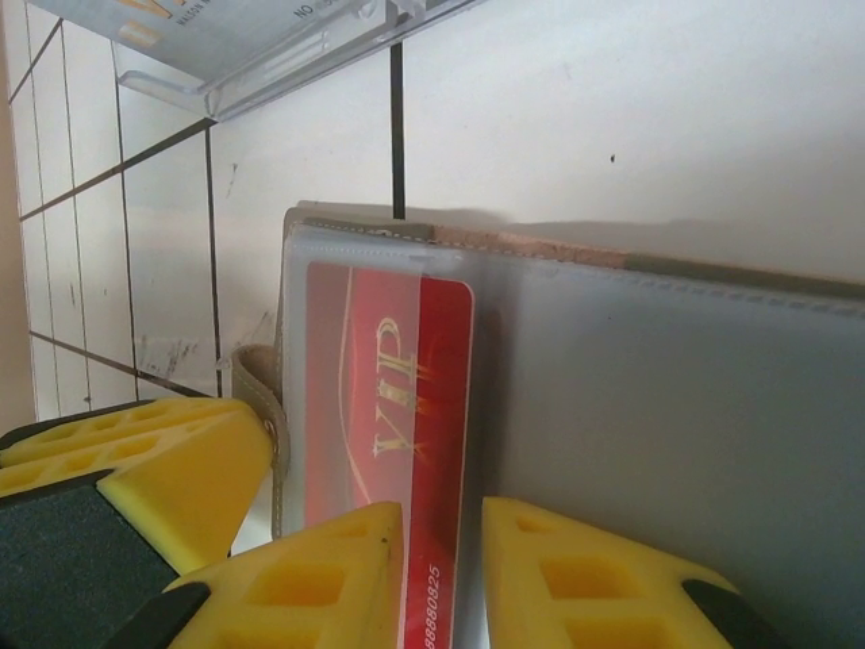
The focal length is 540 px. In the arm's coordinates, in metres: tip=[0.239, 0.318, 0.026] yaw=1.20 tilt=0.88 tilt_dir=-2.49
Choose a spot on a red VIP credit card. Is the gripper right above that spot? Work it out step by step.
Red VIP credit card: at (388, 334)
Spot straight below the gripper: (464, 518)
Gap right in the picture ≈ -0.018 m
Gap up in the picture ≈ 0.033 m
Picture right, in the arm's axes = (cos(yaw), sin(yaw)) = (cos(1.20), sin(1.20)) = (0.362, 0.932)
Picture up, in the arm's axes = (-sin(yaw), cos(yaw)) = (-0.932, 0.362)
Move = gap right * picture right + gap up * picture up = -0.018 * (0.362, 0.932) + 0.033 * (-0.932, 0.362) = (-0.037, -0.005) m
New position = tip + move = (0.239, 0.318) + (-0.037, -0.005) = (0.202, 0.313) m
Length of the move = sqrt((-0.037)^2 + (-0.005)^2) = 0.037 m
Lined up (within 0.02 m)? 0.037 >= 0.02, so no
